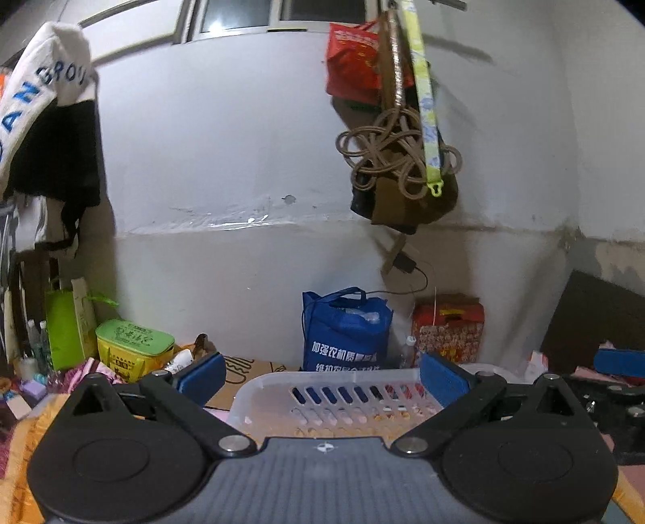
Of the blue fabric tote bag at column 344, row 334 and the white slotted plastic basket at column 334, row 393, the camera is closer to the white slotted plastic basket.
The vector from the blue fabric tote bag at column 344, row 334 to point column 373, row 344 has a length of 9 centimetres.
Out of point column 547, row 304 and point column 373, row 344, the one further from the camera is point column 547, row 304.
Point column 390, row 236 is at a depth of 90 centimetres.
